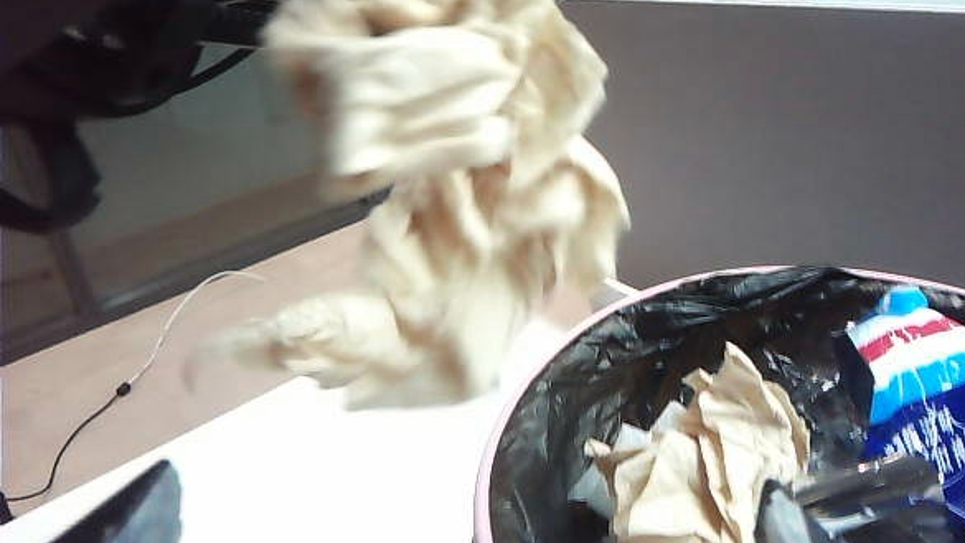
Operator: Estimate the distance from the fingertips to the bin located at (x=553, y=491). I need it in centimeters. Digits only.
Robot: 20.0
